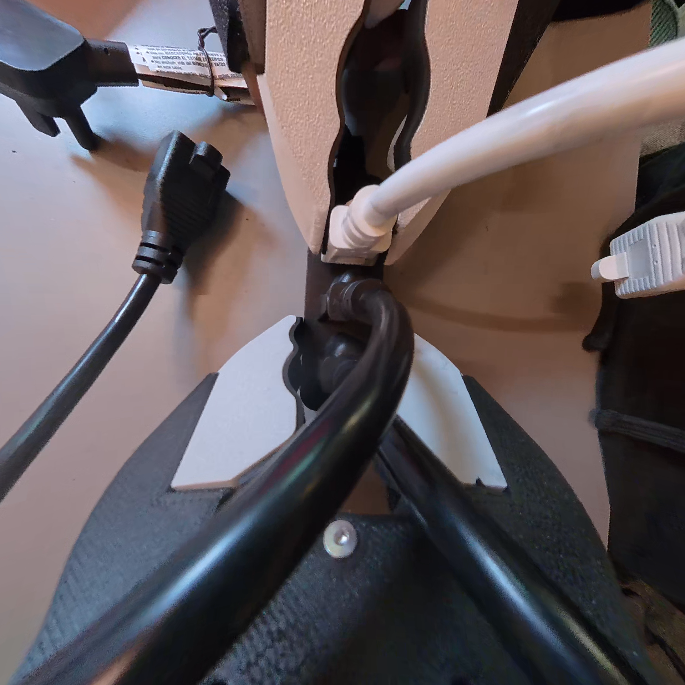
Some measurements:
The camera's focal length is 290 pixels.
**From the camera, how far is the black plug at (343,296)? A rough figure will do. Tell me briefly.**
Its depth is about 11cm.

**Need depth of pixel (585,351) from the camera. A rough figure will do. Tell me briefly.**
Roughly 19cm.

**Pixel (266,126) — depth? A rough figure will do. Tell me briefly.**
16cm.

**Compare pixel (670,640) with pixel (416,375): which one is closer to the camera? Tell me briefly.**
Closer: pixel (416,375)

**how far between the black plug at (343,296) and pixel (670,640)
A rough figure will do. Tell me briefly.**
They're about 185cm apart.

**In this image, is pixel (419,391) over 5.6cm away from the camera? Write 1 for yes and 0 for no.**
1

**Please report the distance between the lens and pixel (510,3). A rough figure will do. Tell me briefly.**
Roughly 8cm.

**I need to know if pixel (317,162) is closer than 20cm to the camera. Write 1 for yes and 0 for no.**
1

